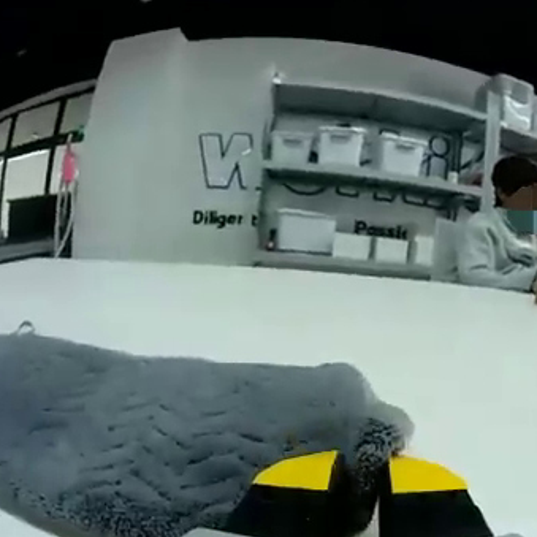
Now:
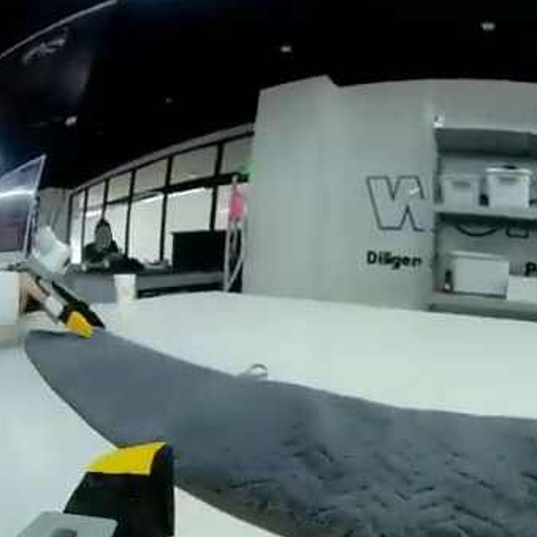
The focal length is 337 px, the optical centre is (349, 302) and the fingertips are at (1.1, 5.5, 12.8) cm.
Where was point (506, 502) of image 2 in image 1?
[200, 469]
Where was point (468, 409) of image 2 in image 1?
[214, 357]
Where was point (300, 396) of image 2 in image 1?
[39, 347]
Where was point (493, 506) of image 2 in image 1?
[178, 472]
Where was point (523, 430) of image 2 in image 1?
[264, 378]
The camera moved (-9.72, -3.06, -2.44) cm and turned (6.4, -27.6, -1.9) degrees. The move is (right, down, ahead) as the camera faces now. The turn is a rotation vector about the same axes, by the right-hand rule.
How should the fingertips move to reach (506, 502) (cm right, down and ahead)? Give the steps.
In image 1: (200, 469)
Lens distortion: too large to triangulate
Depth: about 15.6 cm
Right of the camera: about 9.2 cm
Down from the camera: about 11.7 cm
From the fingertips = (right, down, depth) - fingertips = (9.2, 11.7, 15.6) - (1.1, 5.5, 12.8) = (8.1, 6.2, 2.8) cm
Between the fingers? no
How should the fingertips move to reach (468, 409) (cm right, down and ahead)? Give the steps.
In image 1: (214, 357)
Lens distortion: too large to triangulate
Depth: about 30.6 cm
Right of the camera: about 11.7 cm
Down from the camera: about 10.6 cm
From the fingertips = (right, down, depth) - fingertips = (11.7, 10.6, 30.6) - (1.1, 5.5, 12.8) = (10.6, 5.1, 17.8) cm
Between the fingers? no
